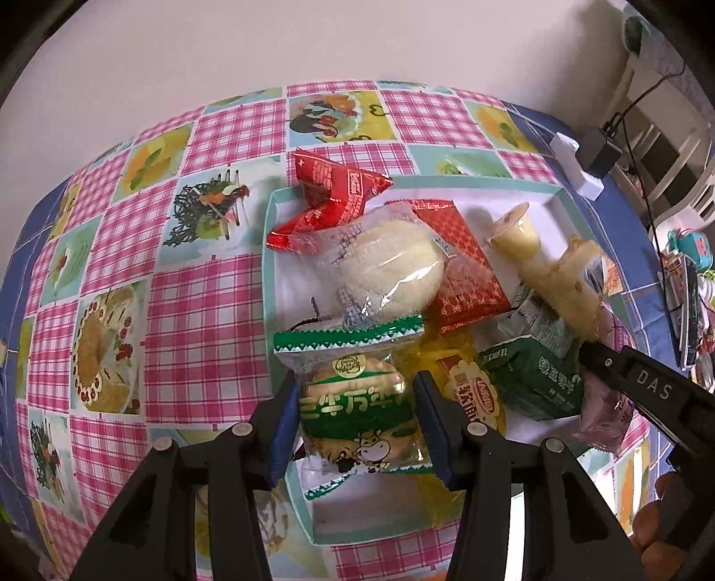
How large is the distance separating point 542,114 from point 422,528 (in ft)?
2.126

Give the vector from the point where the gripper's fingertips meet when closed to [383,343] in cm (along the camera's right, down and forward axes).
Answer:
(1.2, -1.9, -1.6)

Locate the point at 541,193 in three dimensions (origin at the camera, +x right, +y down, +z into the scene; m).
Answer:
(0.191, -0.118, 0.219)

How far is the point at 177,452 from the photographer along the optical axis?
60mm

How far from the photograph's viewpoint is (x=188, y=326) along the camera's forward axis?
0.175m

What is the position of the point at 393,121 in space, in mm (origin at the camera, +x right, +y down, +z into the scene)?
(43, -218, 268)

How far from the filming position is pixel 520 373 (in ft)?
0.400

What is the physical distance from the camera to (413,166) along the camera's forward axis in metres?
0.241

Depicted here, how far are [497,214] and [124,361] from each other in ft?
1.140

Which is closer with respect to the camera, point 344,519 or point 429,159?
point 344,519

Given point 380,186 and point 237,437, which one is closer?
point 237,437

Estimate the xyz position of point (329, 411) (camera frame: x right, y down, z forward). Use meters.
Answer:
(-0.010, 0.039, 0.098)

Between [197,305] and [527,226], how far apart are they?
0.258 metres

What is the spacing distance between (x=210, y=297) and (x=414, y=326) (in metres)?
0.148

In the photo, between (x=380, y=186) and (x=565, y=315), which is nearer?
(x=565, y=315)

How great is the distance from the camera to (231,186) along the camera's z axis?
22.6 centimetres

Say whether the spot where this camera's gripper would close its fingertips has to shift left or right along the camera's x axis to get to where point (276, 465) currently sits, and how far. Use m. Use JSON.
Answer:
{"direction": "left", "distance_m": 0.023}

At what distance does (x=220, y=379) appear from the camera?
0.162 meters

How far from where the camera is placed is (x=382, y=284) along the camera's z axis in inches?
5.12

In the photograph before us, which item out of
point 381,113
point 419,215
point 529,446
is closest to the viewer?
point 529,446

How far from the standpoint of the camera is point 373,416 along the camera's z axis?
98mm

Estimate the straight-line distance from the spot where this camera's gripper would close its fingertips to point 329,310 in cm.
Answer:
3.6

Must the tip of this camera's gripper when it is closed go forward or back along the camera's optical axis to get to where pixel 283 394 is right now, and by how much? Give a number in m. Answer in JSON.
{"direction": "back", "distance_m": 0.037}

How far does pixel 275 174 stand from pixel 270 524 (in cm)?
28.3

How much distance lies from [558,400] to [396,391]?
105mm

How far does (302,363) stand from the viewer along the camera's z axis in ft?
0.369

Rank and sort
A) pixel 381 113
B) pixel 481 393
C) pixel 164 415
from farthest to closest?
pixel 381 113
pixel 164 415
pixel 481 393
